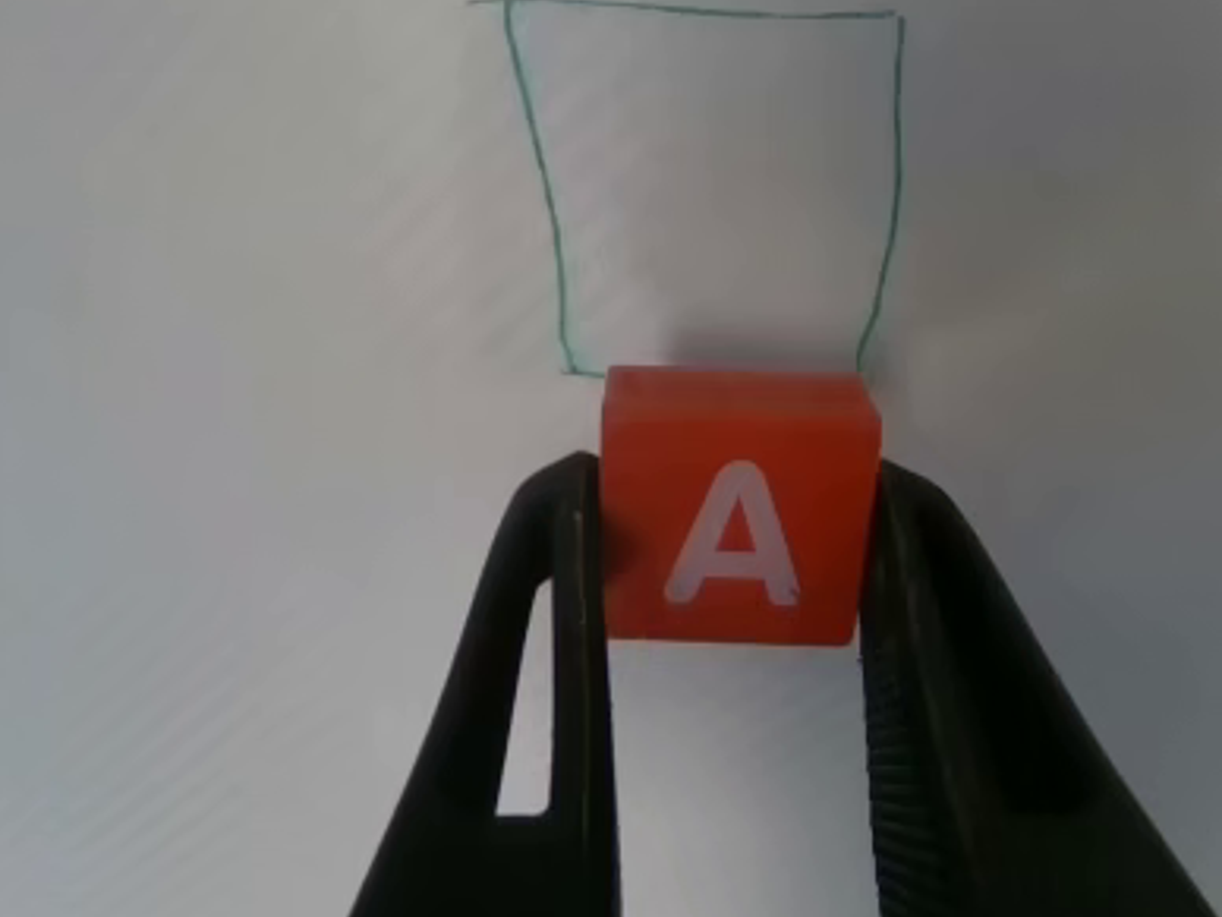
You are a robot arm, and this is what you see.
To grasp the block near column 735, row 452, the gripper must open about 2.9cm.
